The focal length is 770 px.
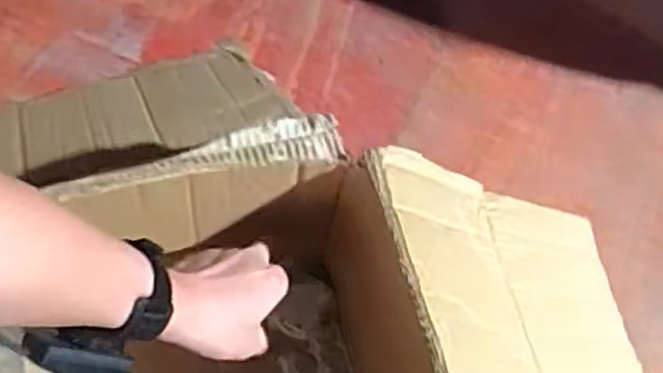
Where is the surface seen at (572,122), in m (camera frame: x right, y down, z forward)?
(0.268, -0.072, 0.898)

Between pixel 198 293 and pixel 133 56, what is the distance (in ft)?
1.449

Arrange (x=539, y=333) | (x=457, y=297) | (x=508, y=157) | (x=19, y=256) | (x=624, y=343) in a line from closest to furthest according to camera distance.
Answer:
1. (x=19, y=256)
2. (x=457, y=297)
3. (x=539, y=333)
4. (x=624, y=343)
5. (x=508, y=157)

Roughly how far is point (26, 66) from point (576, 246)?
0.629m

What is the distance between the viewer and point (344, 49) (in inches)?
35.87

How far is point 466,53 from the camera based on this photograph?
92.3 centimetres

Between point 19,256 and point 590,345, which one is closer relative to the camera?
point 19,256

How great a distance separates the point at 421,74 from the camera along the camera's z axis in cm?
90.7

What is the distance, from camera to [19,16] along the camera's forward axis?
0.873m

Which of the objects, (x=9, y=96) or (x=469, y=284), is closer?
(x=469, y=284)

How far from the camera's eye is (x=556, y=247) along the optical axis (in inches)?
29.99

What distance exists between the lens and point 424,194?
618mm

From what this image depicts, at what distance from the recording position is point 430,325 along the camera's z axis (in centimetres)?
53.6

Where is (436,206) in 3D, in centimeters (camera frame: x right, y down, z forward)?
(8.3, 1.6, 62.9)

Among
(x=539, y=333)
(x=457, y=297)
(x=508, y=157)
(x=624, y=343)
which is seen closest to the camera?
(x=457, y=297)

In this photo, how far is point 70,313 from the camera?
16.46 inches

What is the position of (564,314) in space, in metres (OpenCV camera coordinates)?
(0.208, 0.116, 0.719)

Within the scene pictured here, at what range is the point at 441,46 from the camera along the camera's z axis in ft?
3.025

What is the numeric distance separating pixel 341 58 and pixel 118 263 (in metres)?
0.529

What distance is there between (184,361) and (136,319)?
0.265 metres

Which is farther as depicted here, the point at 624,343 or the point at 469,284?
the point at 624,343

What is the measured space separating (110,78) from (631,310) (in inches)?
23.60

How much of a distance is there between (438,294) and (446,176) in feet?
0.437
